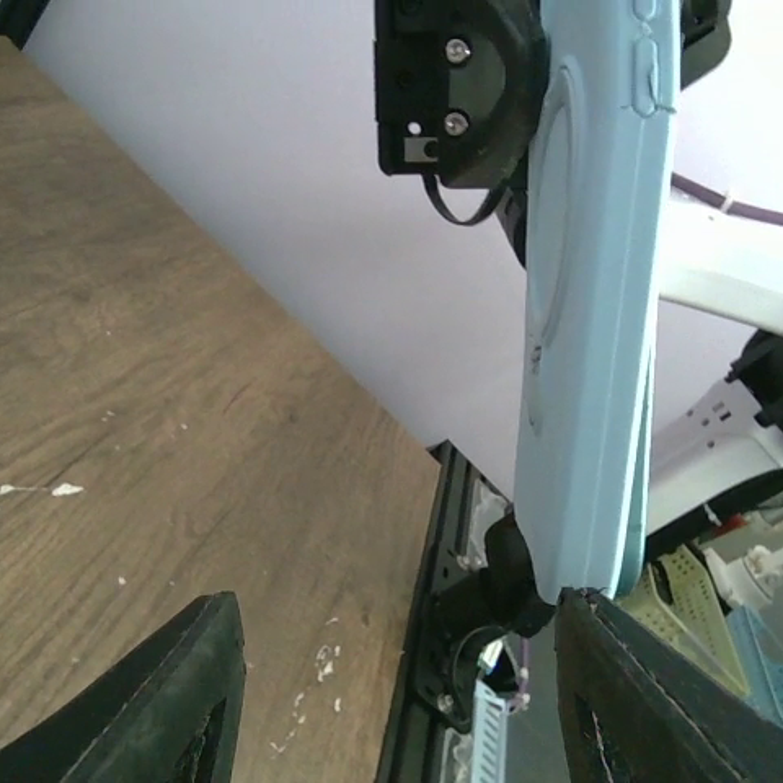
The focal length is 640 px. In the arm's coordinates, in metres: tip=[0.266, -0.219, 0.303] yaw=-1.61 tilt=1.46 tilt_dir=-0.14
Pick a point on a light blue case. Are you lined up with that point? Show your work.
Light blue case: pixel (604, 145)
Spot straight below the gripper: below the picture
Gap right in the picture ~ -0.017 m
Gap up in the picture ~ 0.044 m
Picture right, in the arm's axes = (cos(yaw), sin(yaw)) = (cos(-1.61), sin(-1.61)) = (-0.039, -0.999)
Picture up, in the arm's axes = (-sin(yaw), cos(yaw)) = (0.999, -0.039)
Move = gap right * picture right + gap up * picture up = -0.017 * (-0.039, -0.999) + 0.044 * (0.999, -0.039) = (0.045, 0.015) m
Target = tip + move = (0.266, -0.219) + (0.045, 0.015) = (0.311, -0.204) m
Distance to move = sqrt(0.045**2 + 0.015**2) = 0.047 m
Lined up (within 0.02 m)? 0.047 >= 0.02, so no
